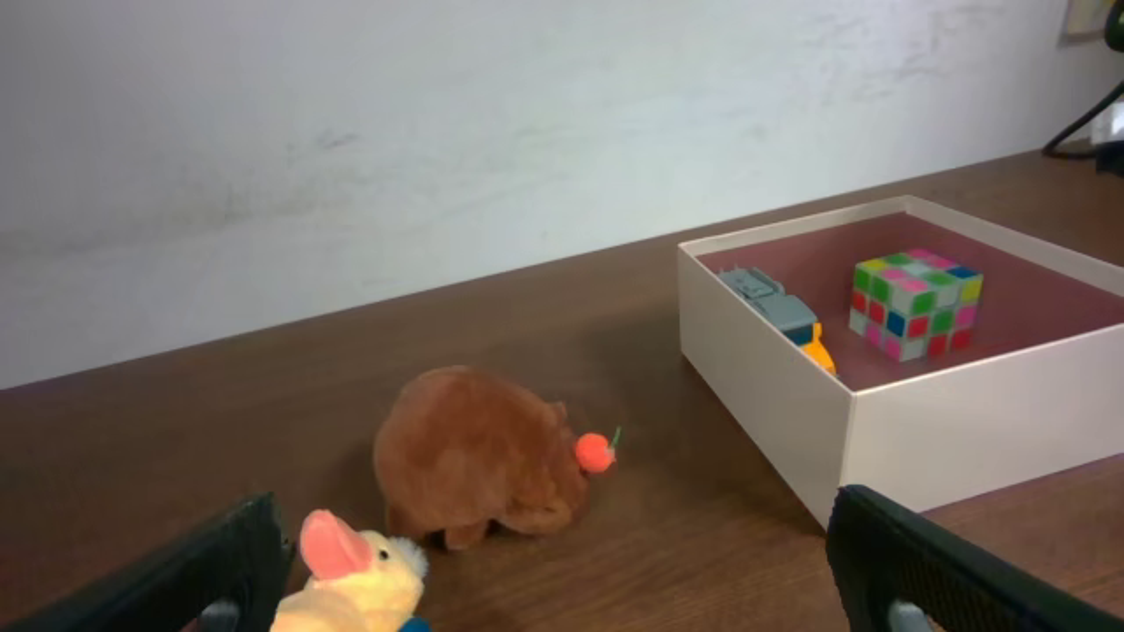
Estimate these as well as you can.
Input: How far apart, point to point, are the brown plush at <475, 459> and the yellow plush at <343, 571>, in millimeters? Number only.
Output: 75
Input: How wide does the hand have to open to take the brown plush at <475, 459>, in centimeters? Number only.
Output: 11.8
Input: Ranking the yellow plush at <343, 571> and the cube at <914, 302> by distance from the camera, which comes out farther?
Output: cube
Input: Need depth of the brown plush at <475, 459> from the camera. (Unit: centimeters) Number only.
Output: 28.3
